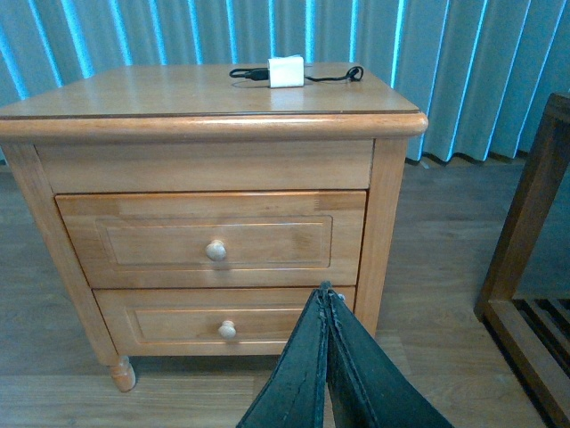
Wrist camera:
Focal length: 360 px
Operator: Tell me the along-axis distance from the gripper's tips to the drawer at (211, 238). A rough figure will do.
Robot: 30 centimeters
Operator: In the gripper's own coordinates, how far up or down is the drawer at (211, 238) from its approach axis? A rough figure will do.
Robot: down by 18 centimeters
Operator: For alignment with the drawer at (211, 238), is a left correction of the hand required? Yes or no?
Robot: yes
